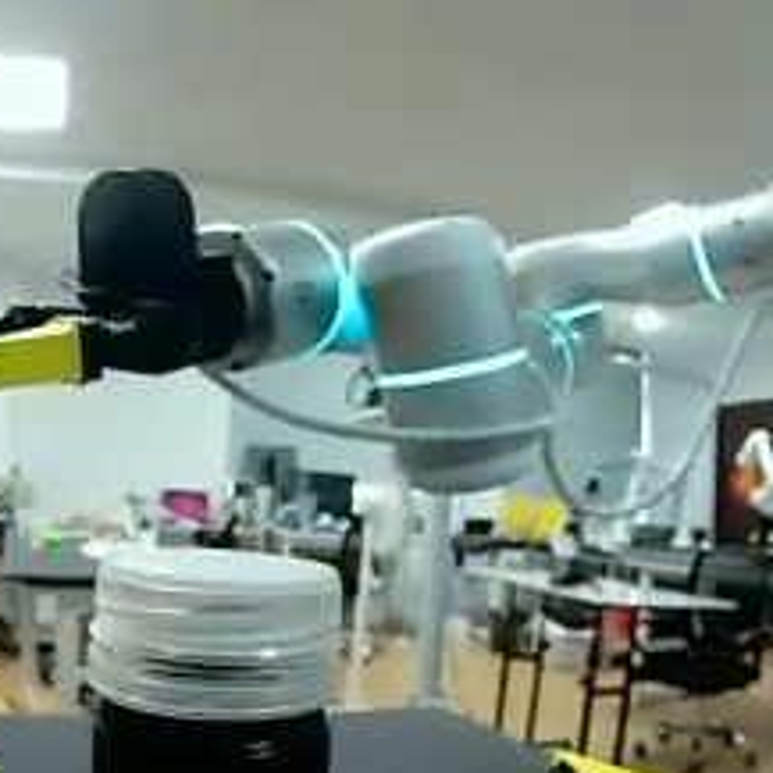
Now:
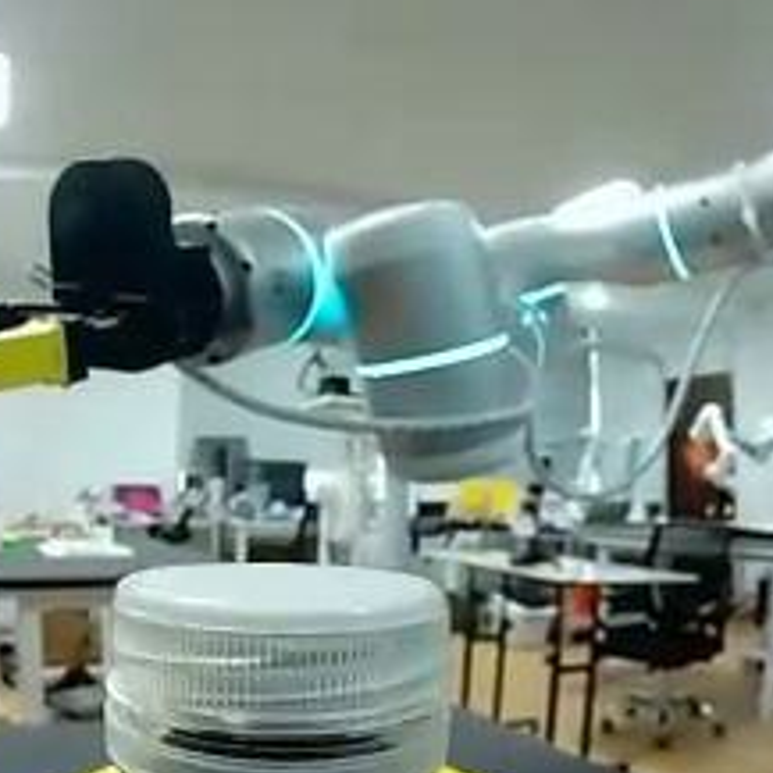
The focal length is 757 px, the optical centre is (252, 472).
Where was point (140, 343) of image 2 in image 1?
[157, 347]
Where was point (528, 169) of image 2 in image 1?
[582, 188]
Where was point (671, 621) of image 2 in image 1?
[709, 648]
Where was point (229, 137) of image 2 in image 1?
[283, 142]
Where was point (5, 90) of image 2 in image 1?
[63, 95]
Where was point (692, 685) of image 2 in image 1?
[727, 714]
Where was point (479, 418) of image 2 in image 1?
[492, 431]
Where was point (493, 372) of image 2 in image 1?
[510, 386]
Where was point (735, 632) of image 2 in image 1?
out of view
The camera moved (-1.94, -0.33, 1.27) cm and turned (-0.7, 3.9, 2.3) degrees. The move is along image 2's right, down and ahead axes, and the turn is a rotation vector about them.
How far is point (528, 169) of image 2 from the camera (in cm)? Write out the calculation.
Match in image 1: (582, 188)
Lens distortion: too large to triangulate
Depth ≈ 272.3 cm
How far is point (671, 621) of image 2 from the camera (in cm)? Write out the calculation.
Match in image 1: (709, 648)
Lens distortion: too large to triangulate
Depth ≈ 270.7 cm
